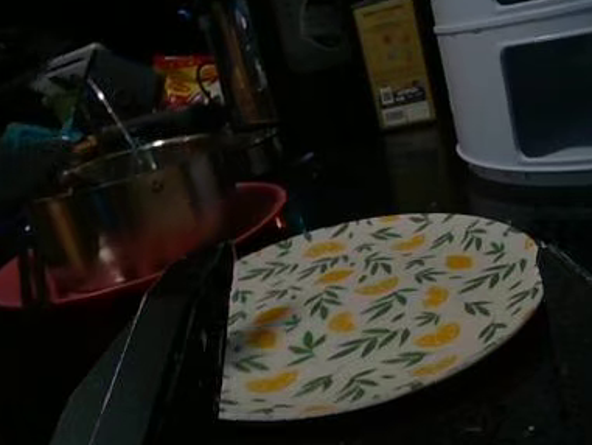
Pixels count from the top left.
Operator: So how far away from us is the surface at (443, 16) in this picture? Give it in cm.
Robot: The depth is 42 cm.
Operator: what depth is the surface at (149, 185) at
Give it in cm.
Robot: 39 cm, roughly.
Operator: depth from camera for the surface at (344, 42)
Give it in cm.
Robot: The depth is 66 cm.
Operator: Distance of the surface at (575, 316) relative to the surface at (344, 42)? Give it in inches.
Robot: Roughly 24 in.
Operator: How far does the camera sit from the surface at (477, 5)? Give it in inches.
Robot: Its depth is about 15 in.
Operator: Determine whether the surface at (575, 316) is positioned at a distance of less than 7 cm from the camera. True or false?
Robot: false
